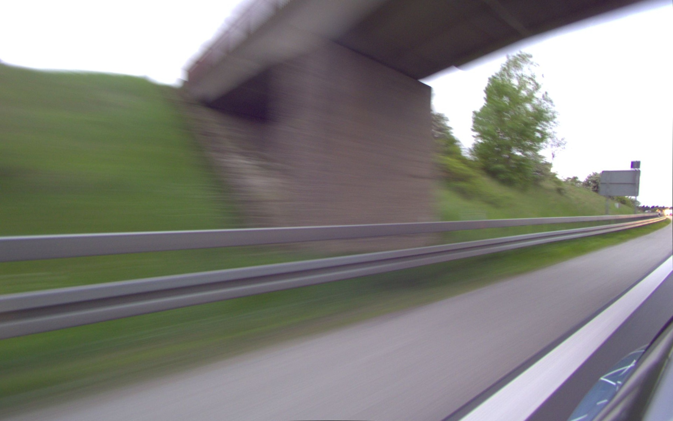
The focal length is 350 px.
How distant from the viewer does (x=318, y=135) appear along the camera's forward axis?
320 inches

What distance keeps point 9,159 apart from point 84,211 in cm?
245

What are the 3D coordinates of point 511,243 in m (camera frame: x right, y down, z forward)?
(4.46, 0.89, 8.64)

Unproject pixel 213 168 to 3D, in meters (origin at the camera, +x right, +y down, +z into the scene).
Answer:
(-3.67, -1.13, 10.84)

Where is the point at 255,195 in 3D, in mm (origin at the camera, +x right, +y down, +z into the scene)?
(-2250, -295, 10180)

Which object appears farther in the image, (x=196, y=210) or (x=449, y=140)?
(x=449, y=140)

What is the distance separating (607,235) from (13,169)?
22075 millimetres

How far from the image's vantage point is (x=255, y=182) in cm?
1096

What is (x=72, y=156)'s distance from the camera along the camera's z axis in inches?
318

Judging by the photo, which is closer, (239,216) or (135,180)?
(135,180)

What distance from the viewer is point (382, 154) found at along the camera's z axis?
378 inches

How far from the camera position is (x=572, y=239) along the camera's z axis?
1376 cm

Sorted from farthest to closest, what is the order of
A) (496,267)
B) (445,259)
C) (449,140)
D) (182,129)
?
(449,140), (182,129), (496,267), (445,259)

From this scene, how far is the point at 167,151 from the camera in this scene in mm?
9780

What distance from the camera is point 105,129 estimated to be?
9.33 meters

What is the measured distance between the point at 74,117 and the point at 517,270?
1239 cm

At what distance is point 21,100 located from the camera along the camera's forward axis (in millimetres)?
10096

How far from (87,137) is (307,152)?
5.94 m

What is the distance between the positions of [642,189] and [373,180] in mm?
28545

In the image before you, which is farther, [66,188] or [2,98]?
[2,98]

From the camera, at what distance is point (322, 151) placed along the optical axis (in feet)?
27.0

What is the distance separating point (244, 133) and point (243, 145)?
1.59 meters

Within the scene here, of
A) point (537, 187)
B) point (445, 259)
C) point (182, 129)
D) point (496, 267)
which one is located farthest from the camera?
point (537, 187)
